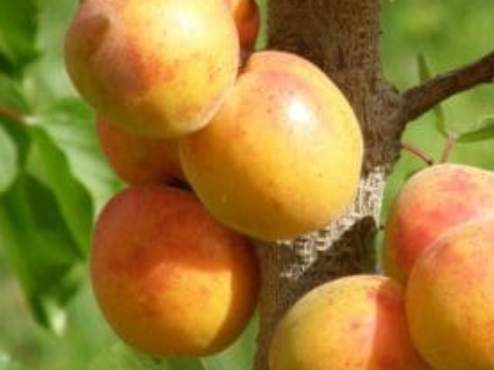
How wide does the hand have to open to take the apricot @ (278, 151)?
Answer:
I'd put it at 44 mm.
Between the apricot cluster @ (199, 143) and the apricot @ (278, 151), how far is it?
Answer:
It's about 21 mm.
